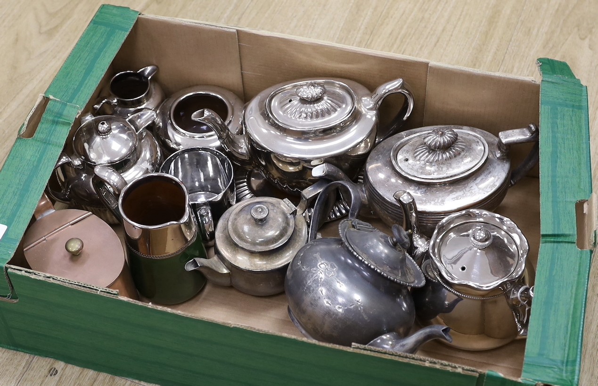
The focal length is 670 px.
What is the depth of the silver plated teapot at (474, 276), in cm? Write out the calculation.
Endpoints: (470, 209), (470, 350)
Real size ≈ 15.2 cm
Size in the image = 350 − 209 = 141 px
Distance from the camera = focal length × real size ÷ size in the image = 670 × 15.2 ÷ 141 = 72.2 cm
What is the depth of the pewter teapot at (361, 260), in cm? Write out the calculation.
Endpoints: (343, 181), (343, 346)
Real size ≈ 17.0 cm
Size in the image = 346 − 181 = 165 px
Distance from the camera = focal length × real size ÷ size in the image = 670 × 17.0 ÷ 165 = 69.0 cm
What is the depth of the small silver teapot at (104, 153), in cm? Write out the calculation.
Endpoints: (150, 109), (90, 211)
Real size ≈ 15.0 cm
Size in the image = √((150 − 90)² + (211 − 109)²) = 118 px
Distance from the camera = focal length × real size ÷ size in the image = 670 × 15.0 ÷ 118 = 85.2 cm
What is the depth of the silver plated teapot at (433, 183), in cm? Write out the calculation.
Endpoints: (312, 173), (538, 130)
Real size ≈ 27.3 cm
Size in the image = √((538 − 312)² + (173 − 130)²) = 230 px
Distance from the camera = focal length × real size ÷ size in the image = 670 × 27.3 ÷ 230 = 79.5 cm
